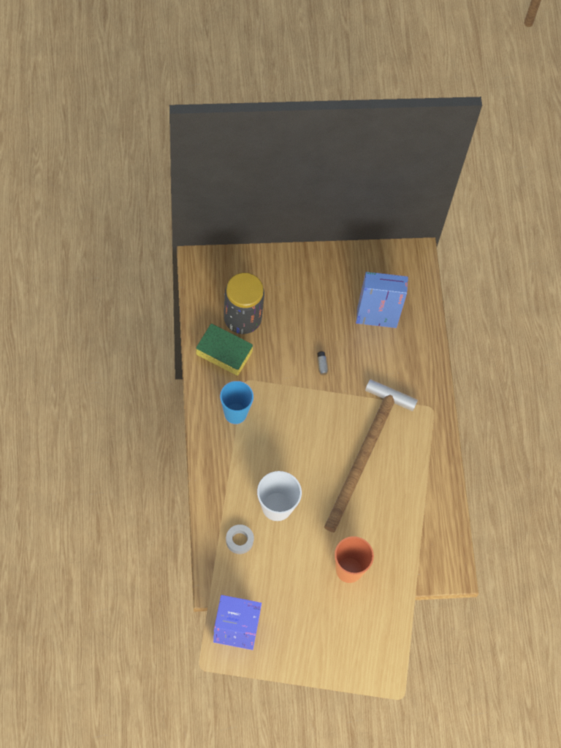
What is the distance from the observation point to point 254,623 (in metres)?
2.897

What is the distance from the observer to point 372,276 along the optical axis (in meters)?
3.151

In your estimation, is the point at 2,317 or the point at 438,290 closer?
the point at 438,290

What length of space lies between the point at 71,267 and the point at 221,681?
120.7cm

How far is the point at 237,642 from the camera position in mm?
2966

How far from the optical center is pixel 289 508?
3118 millimetres

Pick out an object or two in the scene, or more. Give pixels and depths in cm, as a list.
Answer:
- box [237, 622]: 289.6 cm
- plug [322, 363]: 323.3 cm

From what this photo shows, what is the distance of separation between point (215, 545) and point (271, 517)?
0.126 metres

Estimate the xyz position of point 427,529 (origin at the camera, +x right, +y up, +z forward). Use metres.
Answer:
(0.303, -0.321, 3.122)

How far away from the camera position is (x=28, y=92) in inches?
171.85

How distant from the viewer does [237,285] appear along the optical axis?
315.8cm

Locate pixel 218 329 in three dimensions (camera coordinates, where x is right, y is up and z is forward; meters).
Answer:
(-0.133, 0.096, 3.234)

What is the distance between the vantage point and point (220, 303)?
3.298m

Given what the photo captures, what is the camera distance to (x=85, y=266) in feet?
13.636

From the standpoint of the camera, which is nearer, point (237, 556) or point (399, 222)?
point (237, 556)

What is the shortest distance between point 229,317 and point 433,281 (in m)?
0.472

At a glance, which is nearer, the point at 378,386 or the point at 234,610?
the point at 234,610

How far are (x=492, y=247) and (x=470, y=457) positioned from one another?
0.635m
